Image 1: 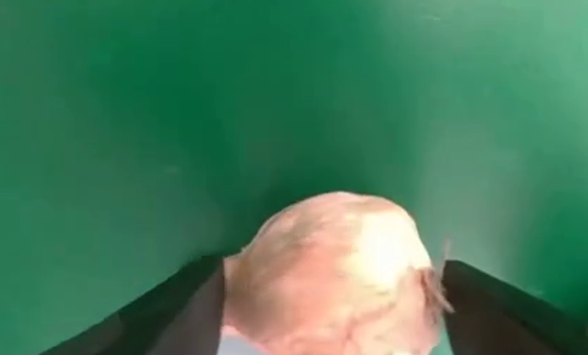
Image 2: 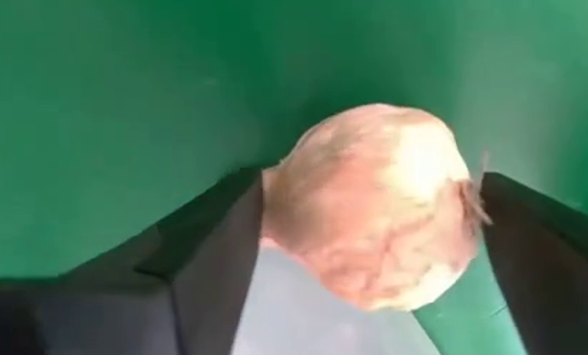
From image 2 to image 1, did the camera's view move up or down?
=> up
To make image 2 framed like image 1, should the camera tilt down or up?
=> up
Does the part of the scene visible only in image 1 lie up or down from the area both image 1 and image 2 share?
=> up
